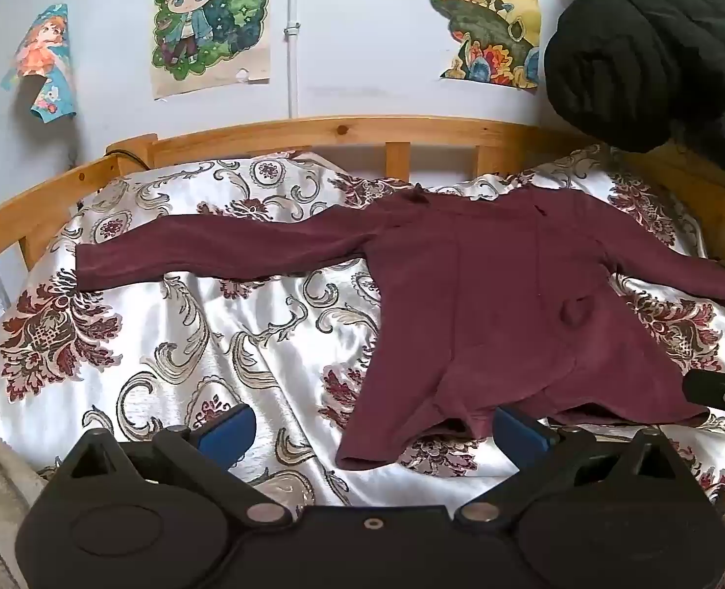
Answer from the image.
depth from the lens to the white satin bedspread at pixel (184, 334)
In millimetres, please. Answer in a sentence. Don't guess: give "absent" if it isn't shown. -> The distance between the lens and the white satin bedspread at pixel (184, 334) is 358 millimeters.
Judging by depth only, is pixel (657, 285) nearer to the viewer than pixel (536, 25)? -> yes
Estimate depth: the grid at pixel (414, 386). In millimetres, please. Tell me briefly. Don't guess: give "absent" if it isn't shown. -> absent
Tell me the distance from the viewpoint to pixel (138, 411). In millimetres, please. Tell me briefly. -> The z-distance from the camera to pixel (138, 411) is 268 millimeters.
